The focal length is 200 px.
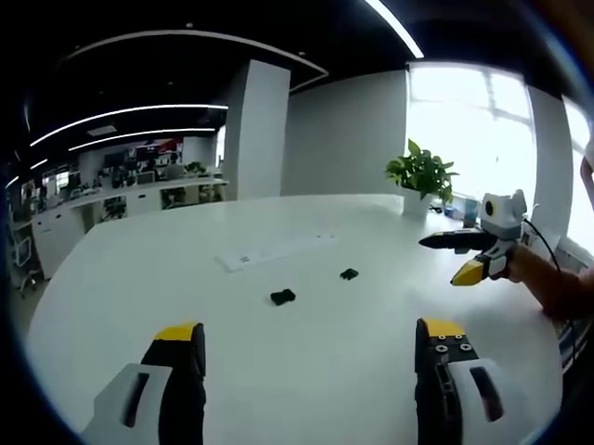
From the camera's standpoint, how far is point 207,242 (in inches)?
15.85

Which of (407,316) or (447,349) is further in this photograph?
(407,316)

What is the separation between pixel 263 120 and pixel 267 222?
229.1 centimetres

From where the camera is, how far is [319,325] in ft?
0.684

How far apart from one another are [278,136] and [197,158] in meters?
4.084

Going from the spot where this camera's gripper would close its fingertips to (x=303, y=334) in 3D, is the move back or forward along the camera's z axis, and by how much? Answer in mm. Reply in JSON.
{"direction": "forward", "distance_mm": 71}

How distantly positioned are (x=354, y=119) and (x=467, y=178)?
1.695 m

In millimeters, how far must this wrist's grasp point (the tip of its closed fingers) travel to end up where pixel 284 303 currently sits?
128

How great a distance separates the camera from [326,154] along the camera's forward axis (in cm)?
284.1

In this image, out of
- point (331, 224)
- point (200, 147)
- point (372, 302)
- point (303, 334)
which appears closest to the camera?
point (303, 334)

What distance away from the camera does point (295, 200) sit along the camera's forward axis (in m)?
0.954

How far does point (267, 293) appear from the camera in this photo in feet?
0.854

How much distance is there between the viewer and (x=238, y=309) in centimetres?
22.1

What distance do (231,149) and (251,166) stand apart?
40.0 centimetres

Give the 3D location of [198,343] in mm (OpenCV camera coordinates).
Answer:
(-56, 56, 79)

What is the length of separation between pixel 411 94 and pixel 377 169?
3.935ft

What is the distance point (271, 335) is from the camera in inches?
7.43

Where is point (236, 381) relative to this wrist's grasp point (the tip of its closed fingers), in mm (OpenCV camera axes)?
(-58, 77, 4)

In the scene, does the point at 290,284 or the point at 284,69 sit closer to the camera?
the point at 290,284

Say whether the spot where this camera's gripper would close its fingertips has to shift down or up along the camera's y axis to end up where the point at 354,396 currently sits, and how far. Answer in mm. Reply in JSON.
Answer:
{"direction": "down", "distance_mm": 87}

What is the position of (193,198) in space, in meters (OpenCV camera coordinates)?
(-2.564, -0.817, 3.892)

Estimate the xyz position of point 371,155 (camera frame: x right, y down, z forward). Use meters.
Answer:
(0.851, -1.042, 2.335)

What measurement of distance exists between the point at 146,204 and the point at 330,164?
249.8 cm

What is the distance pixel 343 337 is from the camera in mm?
192

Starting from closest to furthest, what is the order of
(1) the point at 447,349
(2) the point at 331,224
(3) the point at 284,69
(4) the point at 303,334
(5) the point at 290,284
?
(1) the point at 447,349 → (4) the point at 303,334 → (5) the point at 290,284 → (2) the point at 331,224 → (3) the point at 284,69

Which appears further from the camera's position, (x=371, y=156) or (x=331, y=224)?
(x=371, y=156)

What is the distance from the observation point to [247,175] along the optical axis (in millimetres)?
2418
